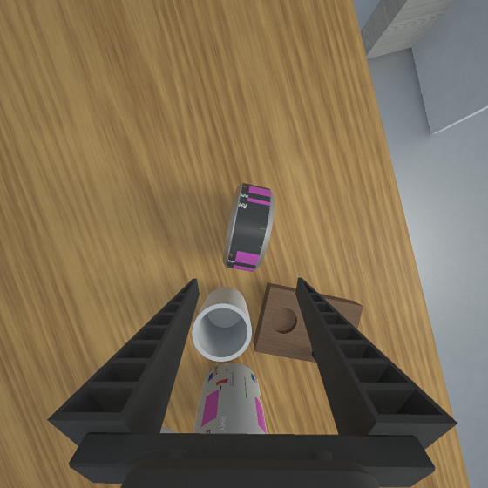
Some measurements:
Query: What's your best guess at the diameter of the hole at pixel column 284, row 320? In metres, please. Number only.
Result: 0.03
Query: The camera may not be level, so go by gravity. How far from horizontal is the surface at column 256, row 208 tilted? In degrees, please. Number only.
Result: 20
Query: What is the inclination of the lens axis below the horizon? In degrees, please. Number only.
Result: 86
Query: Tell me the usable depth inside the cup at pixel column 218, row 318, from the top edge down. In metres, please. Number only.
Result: 0.05
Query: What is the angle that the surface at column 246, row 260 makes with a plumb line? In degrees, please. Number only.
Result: 47
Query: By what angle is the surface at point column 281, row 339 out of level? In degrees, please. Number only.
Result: 0
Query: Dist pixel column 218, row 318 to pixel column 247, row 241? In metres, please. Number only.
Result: 0.13
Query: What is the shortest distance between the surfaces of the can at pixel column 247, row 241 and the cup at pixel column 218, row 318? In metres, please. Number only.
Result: 0.03
